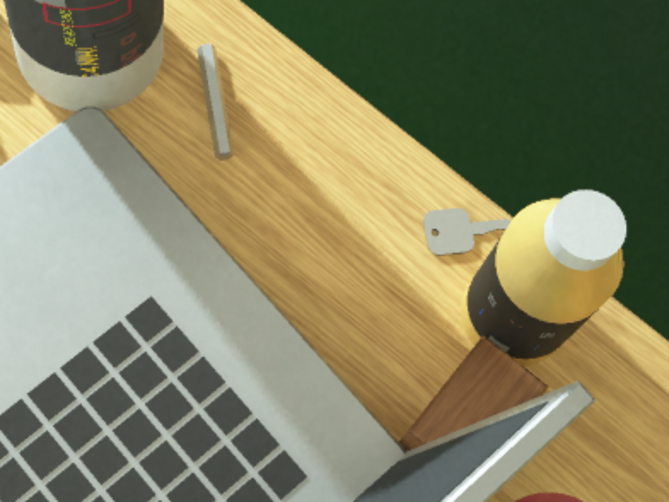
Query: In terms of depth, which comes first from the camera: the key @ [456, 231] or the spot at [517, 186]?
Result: The key @ [456, 231] is nearer.
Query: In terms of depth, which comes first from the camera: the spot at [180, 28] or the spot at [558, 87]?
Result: The spot at [180, 28] is nearer.
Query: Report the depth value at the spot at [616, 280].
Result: Estimated at 578 millimetres.
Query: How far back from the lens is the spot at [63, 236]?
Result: The depth is 637 millimetres.
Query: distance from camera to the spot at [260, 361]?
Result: Close to 629 millimetres.
